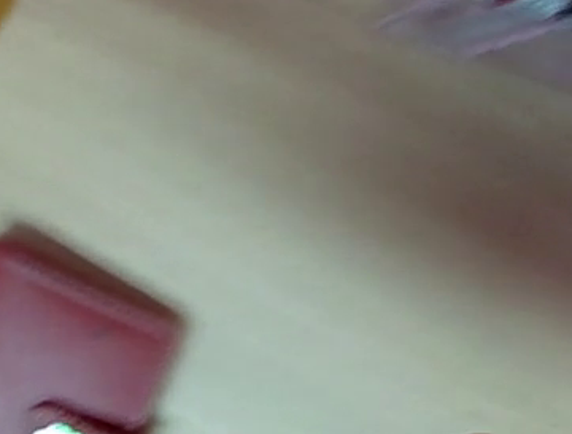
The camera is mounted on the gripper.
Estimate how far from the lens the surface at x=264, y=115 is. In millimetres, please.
~225 mm.
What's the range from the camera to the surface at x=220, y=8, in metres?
~0.227 m.
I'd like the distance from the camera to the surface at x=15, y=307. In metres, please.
~0.211 m.
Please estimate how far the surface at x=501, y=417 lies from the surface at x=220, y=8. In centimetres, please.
~17.4 cm.
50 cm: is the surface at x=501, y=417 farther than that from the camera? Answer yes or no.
No.
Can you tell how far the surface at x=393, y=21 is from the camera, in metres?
~0.223 m.
